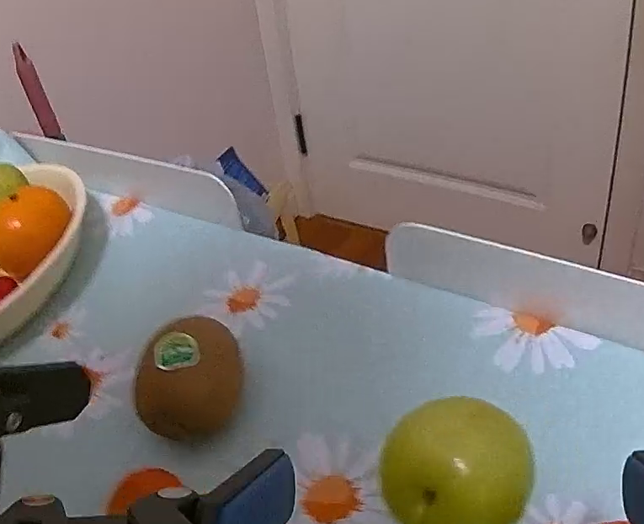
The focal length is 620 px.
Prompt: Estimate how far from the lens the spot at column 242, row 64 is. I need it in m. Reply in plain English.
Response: The spot at column 242, row 64 sits about 1.41 metres away.

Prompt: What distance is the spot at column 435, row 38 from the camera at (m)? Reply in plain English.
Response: Somewhere near 1.20 metres.

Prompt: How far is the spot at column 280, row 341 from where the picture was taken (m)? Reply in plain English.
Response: That's 0.31 metres.

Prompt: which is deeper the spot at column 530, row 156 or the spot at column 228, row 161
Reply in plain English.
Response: It's the spot at column 228, row 161.

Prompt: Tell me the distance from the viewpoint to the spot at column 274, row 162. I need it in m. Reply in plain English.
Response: Approximately 1.62 metres.

